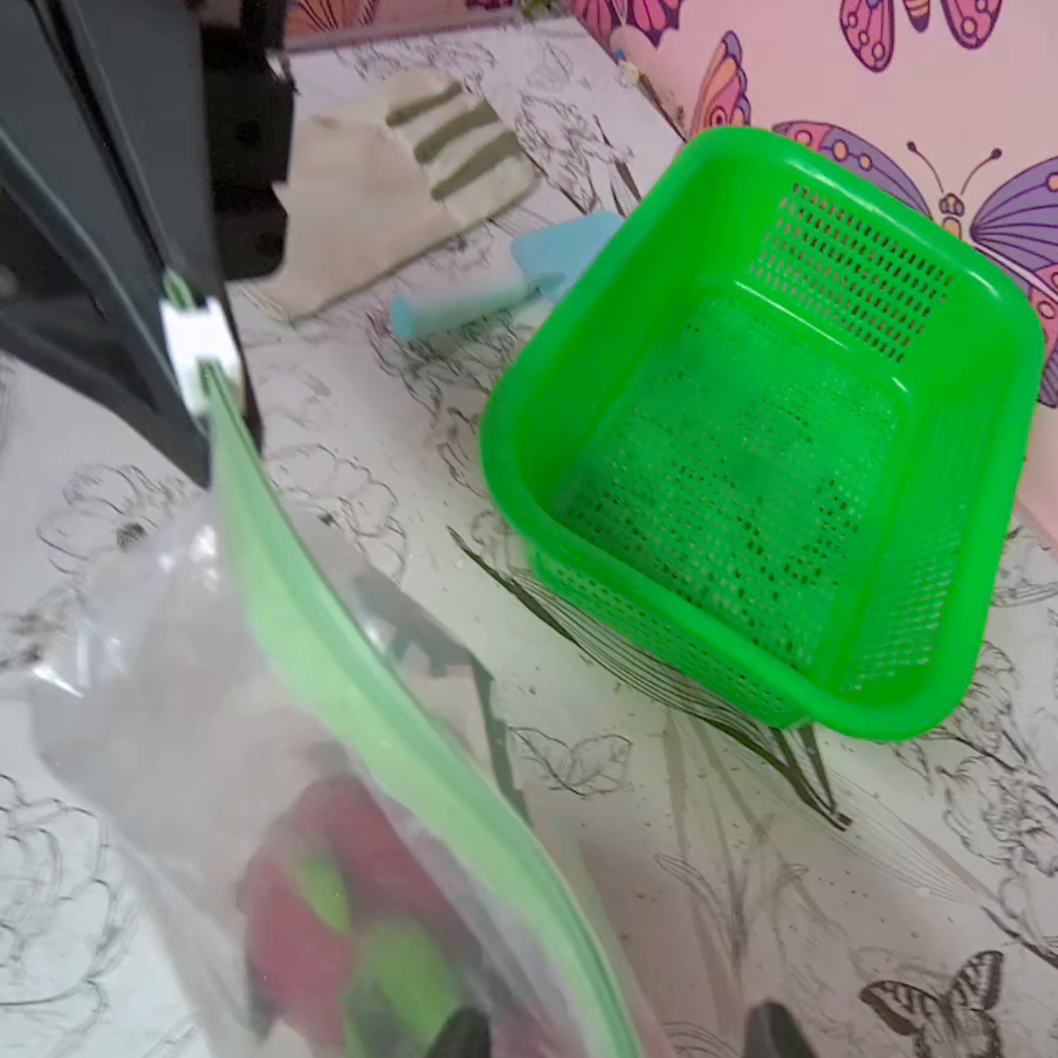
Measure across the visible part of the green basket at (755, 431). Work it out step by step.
True span: about 26.6 cm
Edge pixels: (572, 291), (994, 573)
Apparent span = sqrt((994 - 572)^2 + (573 - 291)^2) = 508 px
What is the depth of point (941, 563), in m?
0.444
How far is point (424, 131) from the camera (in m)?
0.579
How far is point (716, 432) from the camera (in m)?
0.538
